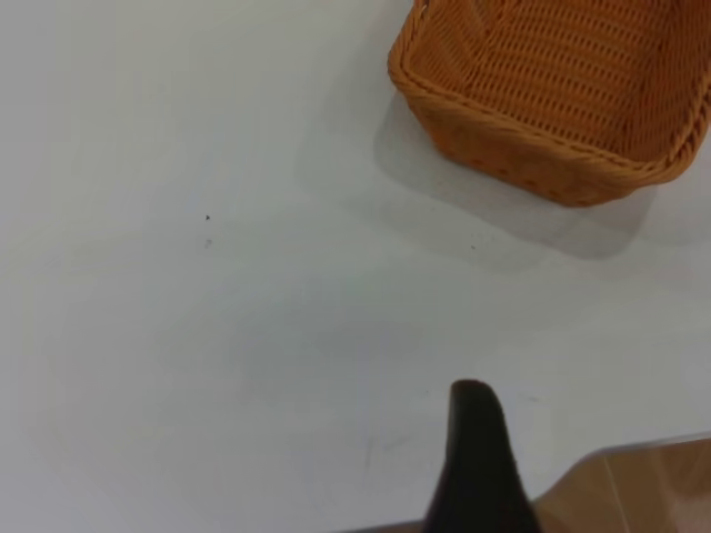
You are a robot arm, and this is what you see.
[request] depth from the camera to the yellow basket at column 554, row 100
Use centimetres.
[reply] Its depth is about 52.5 cm.
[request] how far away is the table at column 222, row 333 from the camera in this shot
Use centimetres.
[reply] Estimated at 44.4 cm.
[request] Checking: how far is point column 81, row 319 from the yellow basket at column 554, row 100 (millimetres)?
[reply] Best guess: 377 mm.
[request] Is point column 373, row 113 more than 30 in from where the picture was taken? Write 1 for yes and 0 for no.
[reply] 0
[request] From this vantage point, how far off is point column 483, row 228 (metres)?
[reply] I'd estimate 0.482 m.
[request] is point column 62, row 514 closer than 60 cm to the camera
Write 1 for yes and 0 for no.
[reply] 1
